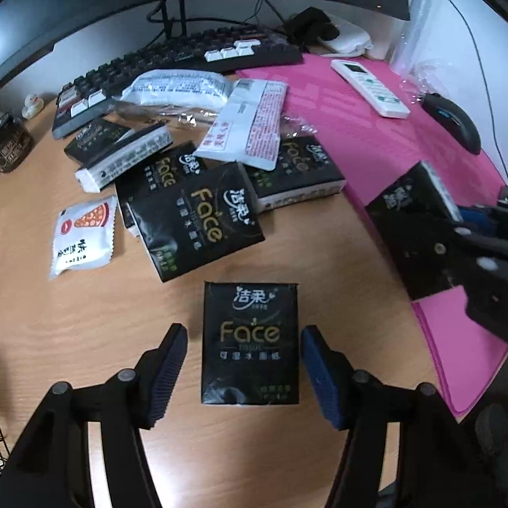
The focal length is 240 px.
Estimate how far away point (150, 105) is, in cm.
16.9
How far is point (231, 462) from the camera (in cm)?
10.7
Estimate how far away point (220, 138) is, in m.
0.143
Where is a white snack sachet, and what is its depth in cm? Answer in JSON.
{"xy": [82, 238], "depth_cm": 14.3}
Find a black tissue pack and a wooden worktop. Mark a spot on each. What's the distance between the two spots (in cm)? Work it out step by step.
Black tissue pack: at (251, 344), depth ≈ 10.9 cm
Wooden worktop: at (89, 312), depth ≈ 13.5 cm
Gap across the image ≈ 10.6 cm
Depth gap = 13.5 − 10.9 = 2.6 cm
Straight-line distance = √(gap across the image² + depth gap²) = √(10.6² + 2.6²) = 10.9 cm
